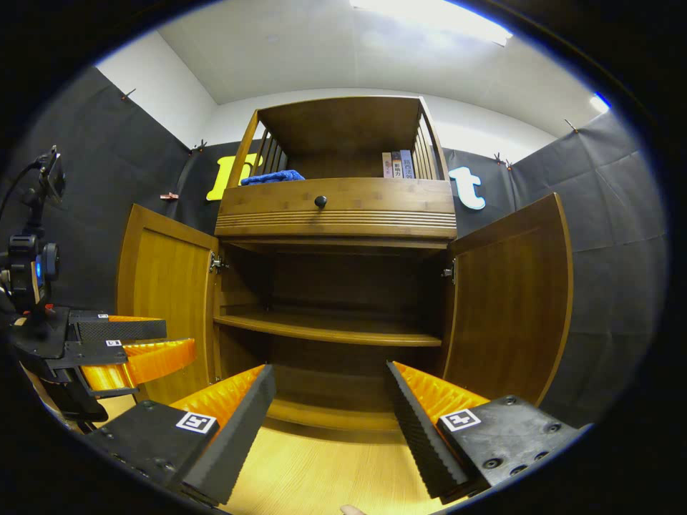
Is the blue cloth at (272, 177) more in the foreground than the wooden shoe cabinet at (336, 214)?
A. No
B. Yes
A. No
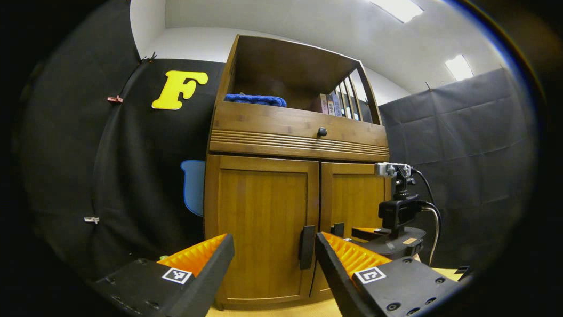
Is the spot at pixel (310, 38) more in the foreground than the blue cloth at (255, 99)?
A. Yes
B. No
B. No
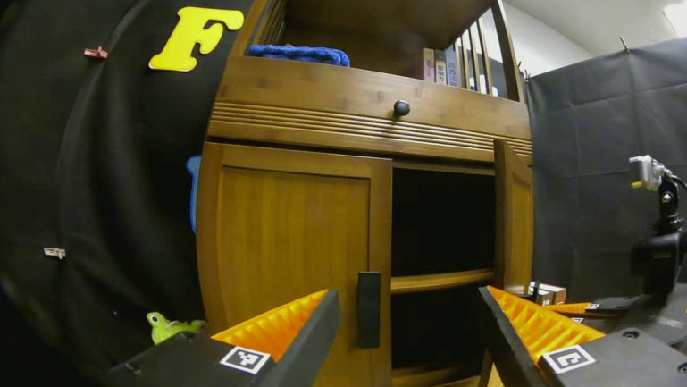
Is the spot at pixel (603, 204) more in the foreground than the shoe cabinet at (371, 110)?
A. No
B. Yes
A. No
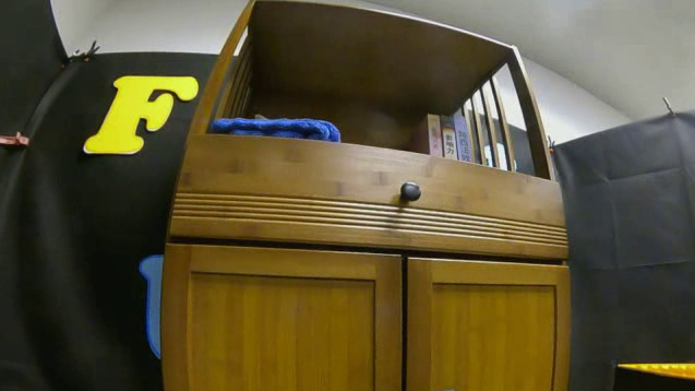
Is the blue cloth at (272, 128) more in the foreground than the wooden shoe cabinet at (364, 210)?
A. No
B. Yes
A. No
